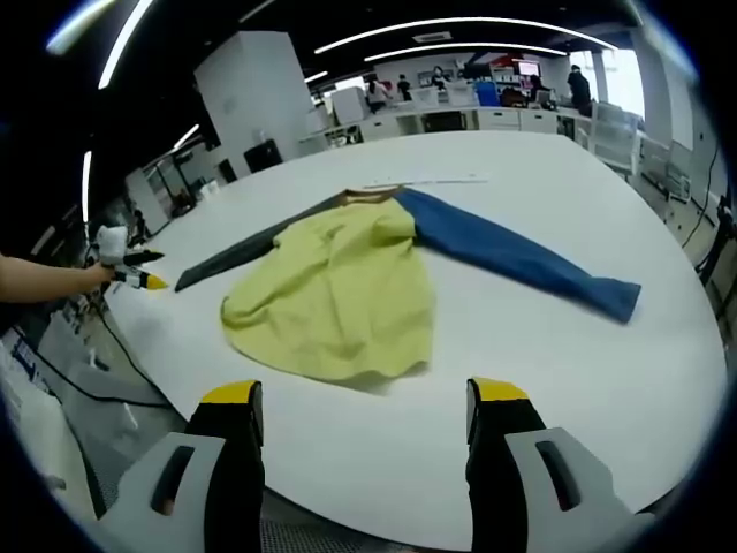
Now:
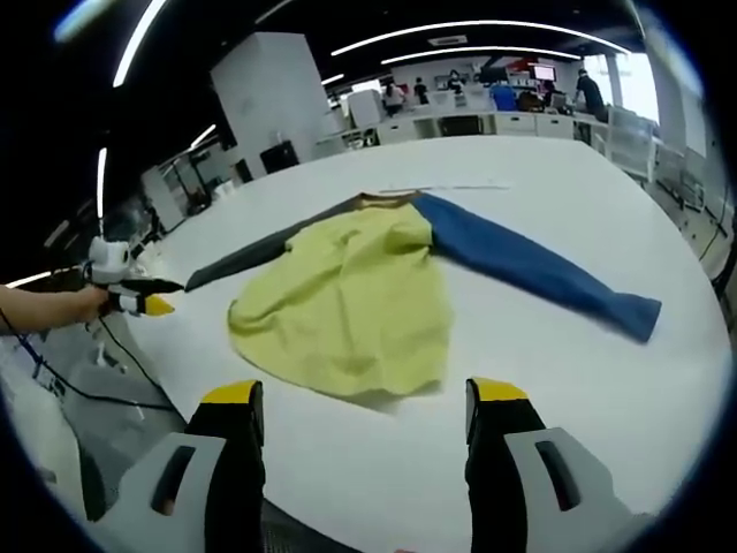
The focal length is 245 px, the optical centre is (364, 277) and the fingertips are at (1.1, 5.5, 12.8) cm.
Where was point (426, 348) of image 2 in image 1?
[413, 332]
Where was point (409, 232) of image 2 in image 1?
[393, 225]
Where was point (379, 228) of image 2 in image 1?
[364, 223]
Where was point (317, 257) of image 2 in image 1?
[304, 252]
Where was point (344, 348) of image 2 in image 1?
[335, 335]
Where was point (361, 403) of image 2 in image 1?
[353, 387]
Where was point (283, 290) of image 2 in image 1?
[274, 285]
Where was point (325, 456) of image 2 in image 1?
[321, 440]
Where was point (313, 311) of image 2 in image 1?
[304, 303]
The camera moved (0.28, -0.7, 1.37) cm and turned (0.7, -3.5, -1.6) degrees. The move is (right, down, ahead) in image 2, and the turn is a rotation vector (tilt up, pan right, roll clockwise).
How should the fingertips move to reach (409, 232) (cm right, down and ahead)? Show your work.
In image 1: (393, 225)
Lens distortion: small
With the camera's turn undone = (393, 225) rotated by (-0.7, 3.5, 1.6) degrees = (410, 229)
Disparity in y = 229 − 232 = -3 px, too small to triangulate
Depth by eye ≈ 32.0 cm
Right of the camera ≈ 6.1 cm
Down from the camera ≈ -6.0 cm
From the fingertips = (right, down, depth) − fingertips = (6.1, -6.0, 32.0) − (1.1, 5.5, 12.8) = (5.0, -11.5, 19.2) cm
Between the fingers? no
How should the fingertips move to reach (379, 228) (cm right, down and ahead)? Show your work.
In image 1: (364, 223)
Lens distortion: small
With the camera's turn undone = (364, 223) rotated by (-0.7, 3.5, 1.6) degrees = (380, 226)
Disparity in y = 226 − 228 = -2 px, too small to triangulate
Depth by eye ≈ 33.3 cm
Right of the camera = (x − centre x) × depth / focal length = (379 − 364) × 33.3 / 245 = 2.0 cm
Down from the camera = (y − centre y) × depth / focal length = (228 − 277) × 33.3 / 245 = -6.7 cm
From the fingertips = (right, down, depth) − fingertips = (2.0, -6.7, 33.3) − (1.1, 5.5, 12.8) = (0.9, -12.2, 20.5) cm
Between the fingers? no
